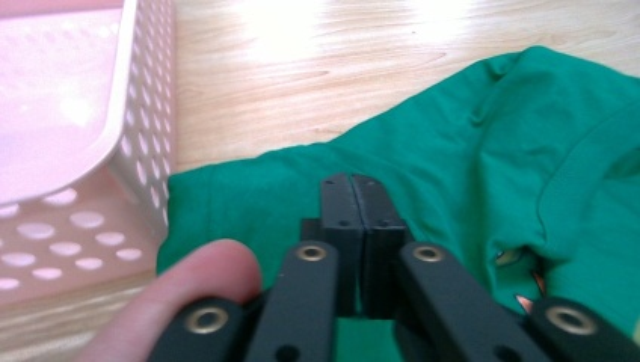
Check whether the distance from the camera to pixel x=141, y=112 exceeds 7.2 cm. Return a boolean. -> true
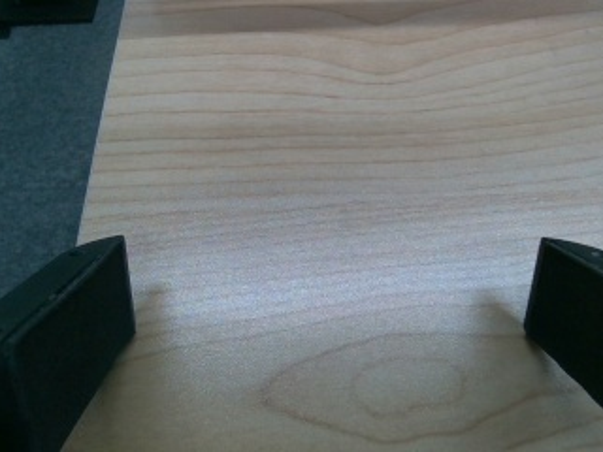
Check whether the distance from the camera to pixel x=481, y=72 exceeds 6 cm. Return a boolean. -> true
